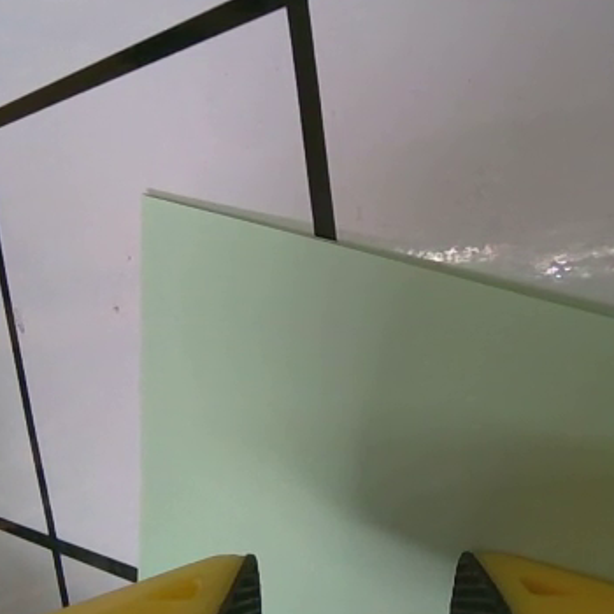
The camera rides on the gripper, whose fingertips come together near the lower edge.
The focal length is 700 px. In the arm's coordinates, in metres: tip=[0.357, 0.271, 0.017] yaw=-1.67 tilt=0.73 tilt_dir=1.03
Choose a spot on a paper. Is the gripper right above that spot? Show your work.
Paper: pixel (402, 430)
Going straight down, the gripper lands at: (402, 561)
Offset right in the image ~ 0.000 m
Offset up in the image ~ 0.020 m
Image right, in the arm's axes = (cos(yaw), sin(yaw)) = (cos(-1.67), sin(-1.67)) = (-0.099, -0.995)
Image up, in the arm's axes = (-sin(yaw), cos(yaw)) = (0.995, -0.099)
Move = offset right * image right + offset up * image up = 0.000 * (-0.099, -0.995) + 0.020 * (0.995, -0.099) = (0.020, -0.002) m
New position = tip + move = (0.357, 0.271) + (0.020, -0.002) = (0.377, 0.269) m
Length of the move = sqrt(0.020**2 + (-0.002)**2) = 0.02010 m
Lined up (within 0.02 m)? 0.02010 >= 0.02, so no
